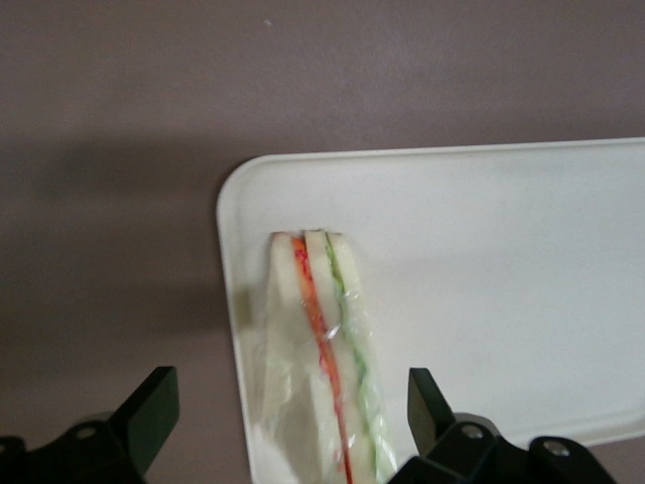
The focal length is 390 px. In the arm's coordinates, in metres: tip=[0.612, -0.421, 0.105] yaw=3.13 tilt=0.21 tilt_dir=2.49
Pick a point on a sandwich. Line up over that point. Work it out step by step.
Sandwich: at (321, 354)
Going straight down, the gripper lands at: (282, 299)
Gap right in the picture ~ 0.018 m
Gap up in the picture ~ -0.022 m
Picture right, in the arm's axes = (cos(yaw), sin(yaw)) = (cos(3.13), sin(3.13)) = (-1.000, 0.012)
Picture up, in the arm's axes = (-sin(yaw), cos(yaw)) = (-0.012, -1.000)
Move = gap right * picture right + gap up * picture up = 0.018 * (-1.000, 0.012) + (-0.022) * (-0.012, -1.000) = (-0.018, 0.022) m
New position = tip + move = (0.612, -0.421) + (-0.018, 0.022) = (0.594, -0.399) m
Distance to move = sqrt((-0.018)**2 + 0.022**2) = 0.028 m
Lined up to begin with (within 0.02 m)? 0.028 >= 0.02, so no
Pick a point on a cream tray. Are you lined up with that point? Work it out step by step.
Cream tray: at (524, 261)
Going straight down, the gripper lands at: (282, 299)
Gap right in the picture ~ 0.181 m
Gap up in the picture ~ 0.002 m
Picture right, in the arm's axes = (cos(yaw), sin(yaw)) = (cos(3.13), sin(3.13)) = (-1.000, 0.012)
Picture up, in the arm's axes = (-sin(yaw), cos(yaw)) = (-0.012, -1.000)
Move = gap right * picture right + gap up * picture up = 0.181 * (-1.000, 0.012) + 0.002 * (-0.012, -1.000) = (-0.181, 0.000) m
New position = tip + move = (0.612, -0.421) + (-0.181, 0.000) = (0.431, -0.421) m
Distance to move = sqrt((-0.181)**2 + 0.000**2) = 0.181 m
Lined up (within 0.02 m)? 0.181 >= 0.02, so no
